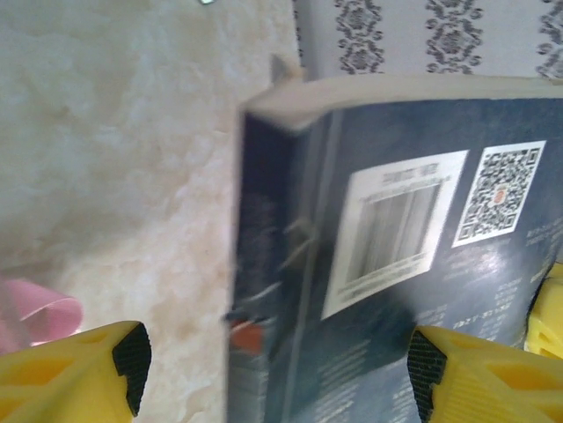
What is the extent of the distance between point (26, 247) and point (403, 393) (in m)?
0.22

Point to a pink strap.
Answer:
(35,313)

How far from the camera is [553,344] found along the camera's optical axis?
12.6 cm

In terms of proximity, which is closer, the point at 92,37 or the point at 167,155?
the point at 92,37

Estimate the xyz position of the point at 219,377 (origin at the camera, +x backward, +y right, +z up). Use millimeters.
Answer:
(-374, -61, -177)

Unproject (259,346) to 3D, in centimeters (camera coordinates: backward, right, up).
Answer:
(-6.3, -0.3, -2.4)

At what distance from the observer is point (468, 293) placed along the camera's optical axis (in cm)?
9.5

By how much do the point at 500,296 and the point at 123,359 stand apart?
11.0 cm

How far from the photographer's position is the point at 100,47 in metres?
0.25

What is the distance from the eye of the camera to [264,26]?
1.423 ft

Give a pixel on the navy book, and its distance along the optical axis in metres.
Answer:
(396,264), 0.072 metres

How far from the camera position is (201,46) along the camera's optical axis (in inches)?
13.19

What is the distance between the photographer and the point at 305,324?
0.214 ft

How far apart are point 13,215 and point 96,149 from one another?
0.07 metres

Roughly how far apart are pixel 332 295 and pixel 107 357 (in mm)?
50

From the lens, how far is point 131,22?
26.7 cm

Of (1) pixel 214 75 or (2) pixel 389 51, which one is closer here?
(1) pixel 214 75

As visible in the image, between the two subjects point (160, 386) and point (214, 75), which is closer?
point (160, 386)

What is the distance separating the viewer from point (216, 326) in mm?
368
